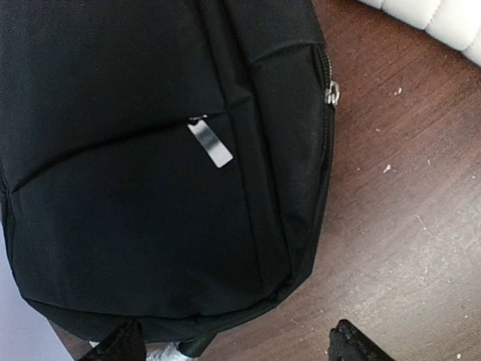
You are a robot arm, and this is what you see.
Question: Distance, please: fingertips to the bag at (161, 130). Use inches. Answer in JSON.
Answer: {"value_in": 4.0}

